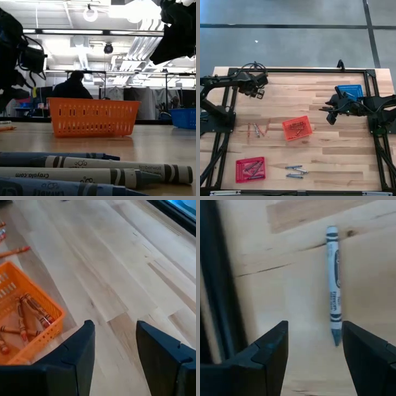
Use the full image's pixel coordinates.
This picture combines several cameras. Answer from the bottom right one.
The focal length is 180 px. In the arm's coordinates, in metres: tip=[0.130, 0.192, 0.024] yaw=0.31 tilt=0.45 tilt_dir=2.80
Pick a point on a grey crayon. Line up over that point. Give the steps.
Grey crayon: at (333, 281)
Going straight down, the gripper lands at: (328, 320)
Error right in the image ≈ 0.004 m
Error up in the image ≈ 0.030 m
Image right, in the arm's axes = (cos(yaw), sin(yaw)) = (cos(0.31), sin(0.31)) = (0.952, 0.305)
Image up, in the arm's axes = (-sin(yaw), cos(yaw)) = (-0.305, 0.952)
Move = error right × image right + error up × image up = 0.004 × (0.952, 0.305) + 0.030 × (-0.305, 0.952) = (-0.005, 0.030) m
New position = tip + move = (0.130, 0.192) + (-0.005, 0.030) = (0.125, 0.222) m
Length of the move = √((-0.005)² + 0.030²) = 0.030 m
Lined up to begin with (within 0.02 m)? 0.030 ≥ 0.02, so no
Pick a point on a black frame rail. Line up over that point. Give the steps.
Black frame rail: at (208, 281)
Going straight down, the gripper lands at: (328, 320)
Error right in the image ≈ -0.114 m
Error up in the image ≈ 0.032 m
Image right, in the arm's axes = (cos(yaw), sin(yaw)) = (cos(0.31), sin(0.31)) = (0.952, 0.305)
Image up, in the arm's axes = (-sin(yaw), cos(yaw)) = (-0.305, 0.952)
Move = error right × image right + error up × image up = -0.114 × (0.952, 0.305) + 0.032 × (-0.305, 0.952) = (-0.118, -0.004) m
New position = tip + move = (0.130, 0.192) + (-0.118, -0.004) = (0.012, 0.188) m
Length of the move = √((-0.118)² + (-0.004)²) = 0.118 m
Lined up to begin with (within 0.02 m)? 0.118 ≥ 0.02, so no
